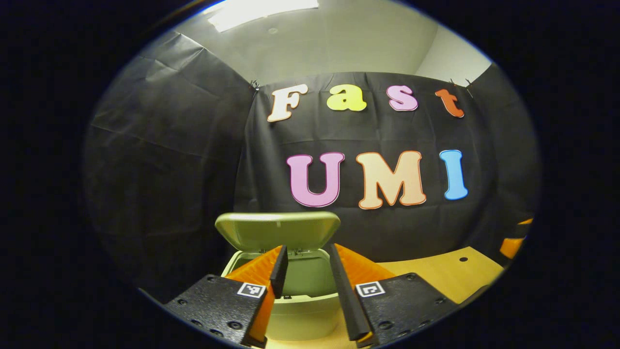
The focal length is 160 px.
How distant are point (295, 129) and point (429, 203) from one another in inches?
32.78

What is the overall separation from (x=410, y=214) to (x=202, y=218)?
98.2 centimetres

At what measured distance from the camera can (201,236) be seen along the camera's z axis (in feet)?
1.793

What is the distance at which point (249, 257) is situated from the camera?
0.288 meters

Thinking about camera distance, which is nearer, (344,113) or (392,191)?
(392,191)

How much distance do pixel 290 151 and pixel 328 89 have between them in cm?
51.1

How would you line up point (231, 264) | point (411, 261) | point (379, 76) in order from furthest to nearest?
1. point (379, 76)
2. point (411, 261)
3. point (231, 264)

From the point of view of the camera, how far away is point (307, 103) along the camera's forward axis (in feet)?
2.740

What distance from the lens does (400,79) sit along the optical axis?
67.5cm

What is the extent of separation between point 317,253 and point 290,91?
104.4cm

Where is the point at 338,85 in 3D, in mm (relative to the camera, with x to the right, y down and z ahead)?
(180, -655, 800)

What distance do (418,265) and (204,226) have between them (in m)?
1.043

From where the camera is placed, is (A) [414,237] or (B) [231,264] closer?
(B) [231,264]

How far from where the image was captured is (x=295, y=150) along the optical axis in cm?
80.4

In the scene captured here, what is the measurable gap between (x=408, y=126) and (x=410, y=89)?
324 mm

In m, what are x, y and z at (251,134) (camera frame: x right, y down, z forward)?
(-0.374, -0.300, 0.902)

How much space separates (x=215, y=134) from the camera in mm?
657

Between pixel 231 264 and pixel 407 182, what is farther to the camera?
pixel 407 182

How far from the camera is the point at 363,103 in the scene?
0.738 meters

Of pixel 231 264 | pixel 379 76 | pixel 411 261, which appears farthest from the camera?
pixel 379 76

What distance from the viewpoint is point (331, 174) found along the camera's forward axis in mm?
727

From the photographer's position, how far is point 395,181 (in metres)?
0.628

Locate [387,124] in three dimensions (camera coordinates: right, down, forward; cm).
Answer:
(39.9, -30.4, 67.8)
